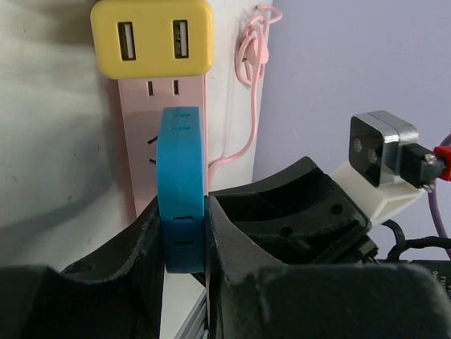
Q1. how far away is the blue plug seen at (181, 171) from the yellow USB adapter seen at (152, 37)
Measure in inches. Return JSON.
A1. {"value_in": 2.1}

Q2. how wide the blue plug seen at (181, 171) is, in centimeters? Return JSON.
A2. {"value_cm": 1.6}

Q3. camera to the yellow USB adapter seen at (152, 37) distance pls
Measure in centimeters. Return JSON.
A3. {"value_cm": 12.1}

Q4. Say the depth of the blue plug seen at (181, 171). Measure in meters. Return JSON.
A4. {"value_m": 0.112}

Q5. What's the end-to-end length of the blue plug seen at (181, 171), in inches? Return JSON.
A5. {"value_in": 2.8}

